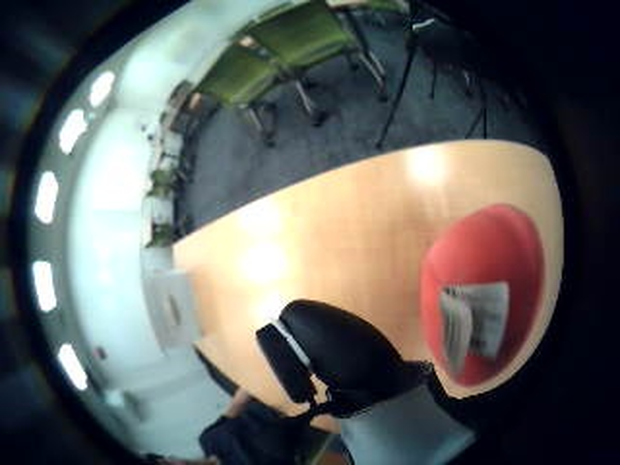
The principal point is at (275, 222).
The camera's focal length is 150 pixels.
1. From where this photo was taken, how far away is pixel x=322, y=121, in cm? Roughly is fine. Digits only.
92
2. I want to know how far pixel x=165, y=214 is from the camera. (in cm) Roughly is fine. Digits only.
253
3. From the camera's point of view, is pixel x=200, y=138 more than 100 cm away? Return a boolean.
True
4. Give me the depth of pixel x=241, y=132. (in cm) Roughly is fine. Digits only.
155
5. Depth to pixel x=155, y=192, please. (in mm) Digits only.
2298
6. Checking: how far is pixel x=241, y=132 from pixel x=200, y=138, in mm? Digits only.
1405
